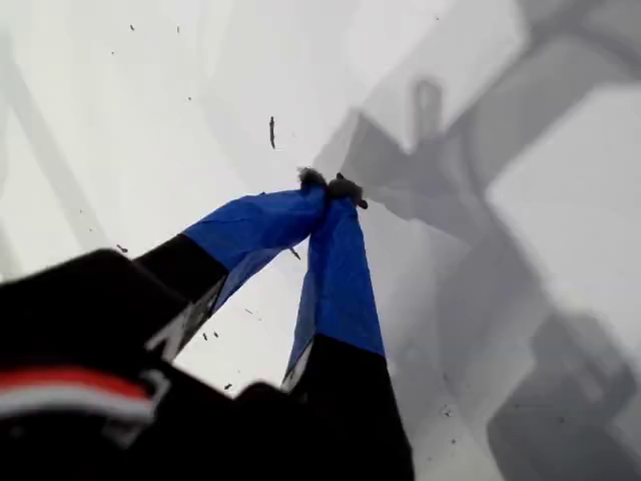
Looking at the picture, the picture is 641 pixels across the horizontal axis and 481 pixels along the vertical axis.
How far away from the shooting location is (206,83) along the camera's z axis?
203mm

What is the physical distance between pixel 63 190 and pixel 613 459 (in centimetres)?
32.0

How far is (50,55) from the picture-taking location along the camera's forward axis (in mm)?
280

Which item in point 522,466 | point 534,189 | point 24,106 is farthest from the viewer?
point 24,106

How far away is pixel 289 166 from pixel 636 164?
0.360 ft

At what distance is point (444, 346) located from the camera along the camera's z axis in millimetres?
172

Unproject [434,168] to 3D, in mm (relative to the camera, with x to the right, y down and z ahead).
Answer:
(36, -22, 153)

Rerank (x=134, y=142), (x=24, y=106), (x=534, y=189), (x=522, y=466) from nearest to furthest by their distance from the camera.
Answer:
(x=534, y=189)
(x=522, y=466)
(x=134, y=142)
(x=24, y=106)

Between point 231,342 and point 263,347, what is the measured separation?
0.87 inches

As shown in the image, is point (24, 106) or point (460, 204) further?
point (24, 106)

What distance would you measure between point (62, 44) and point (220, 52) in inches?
5.03

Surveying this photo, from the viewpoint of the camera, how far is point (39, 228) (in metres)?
0.360

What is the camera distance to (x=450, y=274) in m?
0.162

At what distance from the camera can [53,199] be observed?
0.332 meters

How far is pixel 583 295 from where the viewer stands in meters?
0.138

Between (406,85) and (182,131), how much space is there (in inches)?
4.46

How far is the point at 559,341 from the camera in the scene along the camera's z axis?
14.7cm

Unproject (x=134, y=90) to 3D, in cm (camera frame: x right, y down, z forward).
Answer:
(-8.8, -7.2, 23.7)

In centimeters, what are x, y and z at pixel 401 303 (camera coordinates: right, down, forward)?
(3.0, 2.3, 17.7)

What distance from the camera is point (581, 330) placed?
142mm

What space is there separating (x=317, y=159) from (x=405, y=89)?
41 millimetres

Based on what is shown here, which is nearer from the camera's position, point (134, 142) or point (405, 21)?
point (405, 21)

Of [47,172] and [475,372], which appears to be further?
[47,172]
